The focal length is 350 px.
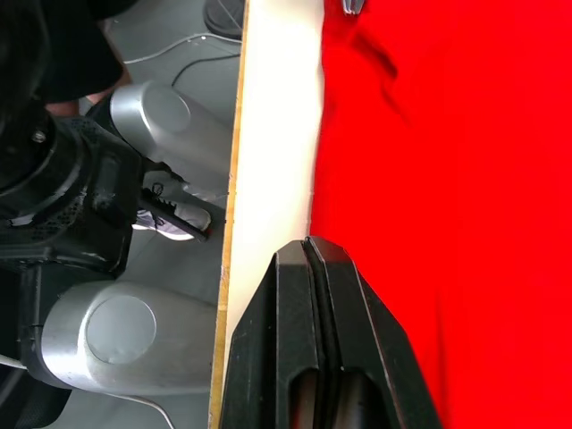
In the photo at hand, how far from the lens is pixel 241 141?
19.8 cm

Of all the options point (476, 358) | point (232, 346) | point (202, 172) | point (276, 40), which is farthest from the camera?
point (202, 172)

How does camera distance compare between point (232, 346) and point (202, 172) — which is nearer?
point (232, 346)

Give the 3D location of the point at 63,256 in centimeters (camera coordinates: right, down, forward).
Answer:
(-17.8, 3.4, 28.0)

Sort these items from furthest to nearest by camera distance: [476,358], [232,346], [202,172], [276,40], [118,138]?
[202,172] → [118,138] → [276,40] → [476,358] → [232,346]

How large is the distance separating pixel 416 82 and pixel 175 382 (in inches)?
11.96

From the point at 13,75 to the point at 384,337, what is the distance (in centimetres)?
21.9

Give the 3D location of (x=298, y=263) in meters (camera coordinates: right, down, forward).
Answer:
(0.003, 0.011, 0.074)

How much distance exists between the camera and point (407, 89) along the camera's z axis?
0.194m

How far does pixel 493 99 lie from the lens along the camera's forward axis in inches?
7.29

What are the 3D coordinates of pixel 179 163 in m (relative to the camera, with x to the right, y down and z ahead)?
(-0.129, -0.061, 0.428)

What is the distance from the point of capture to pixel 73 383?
10.66 inches

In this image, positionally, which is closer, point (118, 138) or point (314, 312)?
point (314, 312)

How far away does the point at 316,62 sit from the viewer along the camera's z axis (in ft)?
0.730

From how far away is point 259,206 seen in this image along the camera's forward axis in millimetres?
176

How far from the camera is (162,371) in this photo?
296mm

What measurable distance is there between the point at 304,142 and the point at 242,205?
50 millimetres

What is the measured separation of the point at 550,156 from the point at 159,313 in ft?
0.978

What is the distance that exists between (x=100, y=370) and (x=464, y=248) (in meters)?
0.267

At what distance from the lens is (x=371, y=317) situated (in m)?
0.065

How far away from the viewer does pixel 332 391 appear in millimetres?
58

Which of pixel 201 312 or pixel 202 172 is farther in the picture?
pixel 202 172

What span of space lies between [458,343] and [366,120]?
0.115m
